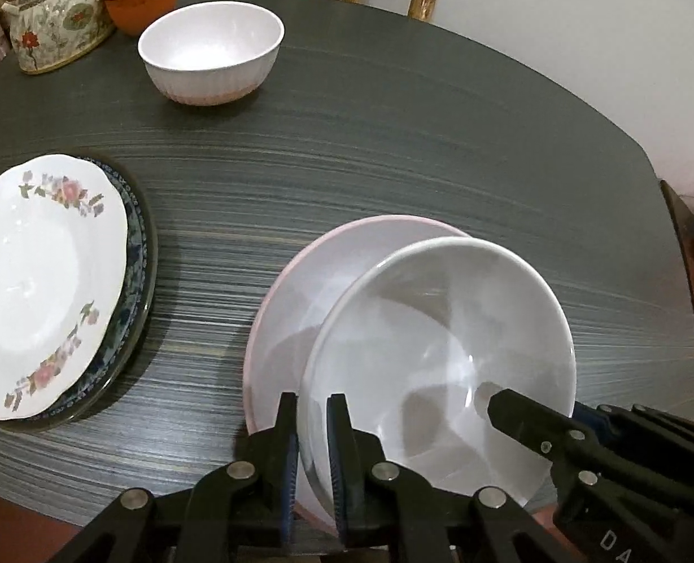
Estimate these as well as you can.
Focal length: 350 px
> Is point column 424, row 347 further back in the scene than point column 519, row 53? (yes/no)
no
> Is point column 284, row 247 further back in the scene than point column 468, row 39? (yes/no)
no
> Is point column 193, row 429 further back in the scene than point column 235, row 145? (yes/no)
no
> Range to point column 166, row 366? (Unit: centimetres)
around 18.0 centimetres
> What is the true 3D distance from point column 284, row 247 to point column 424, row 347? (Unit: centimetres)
around 11.5 centimetres
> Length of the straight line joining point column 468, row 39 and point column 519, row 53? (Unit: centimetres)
around 9.1 centimetres
